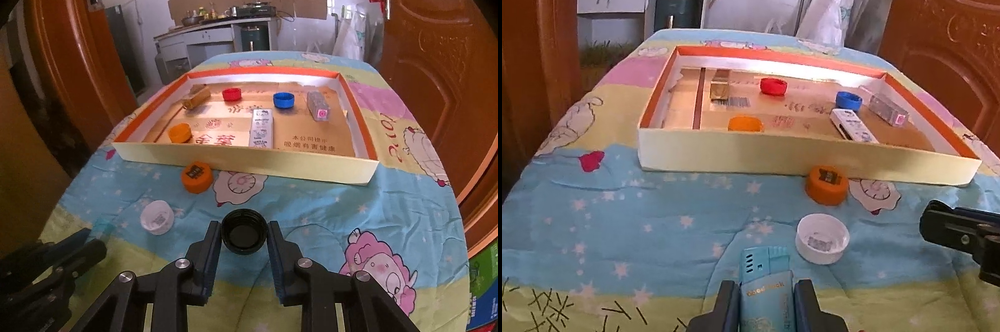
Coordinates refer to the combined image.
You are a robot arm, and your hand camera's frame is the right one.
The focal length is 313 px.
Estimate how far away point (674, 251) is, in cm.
16.1
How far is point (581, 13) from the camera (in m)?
1.345
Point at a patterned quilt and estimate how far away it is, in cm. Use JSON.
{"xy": [650, 230], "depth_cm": 16.8}
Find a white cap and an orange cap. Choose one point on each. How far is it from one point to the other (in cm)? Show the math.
White cap: at (822, 238), depth ~ 17.4 cm
Orange cap: at (826, 185), depth ~ 21.0 cm
Gap across the image ~ 3.4 cm
Depth gap = 21.0 - 17.4 = 3.6 cm
Straight-line distance = sqrt(gap across the image**2 + depth gap**2) = sqrt(3.4**2 + 3.6**2) = 5.0 cm
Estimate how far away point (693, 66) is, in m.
0.368
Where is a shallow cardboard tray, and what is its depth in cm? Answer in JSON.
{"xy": [802, 159], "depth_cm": 22.1}
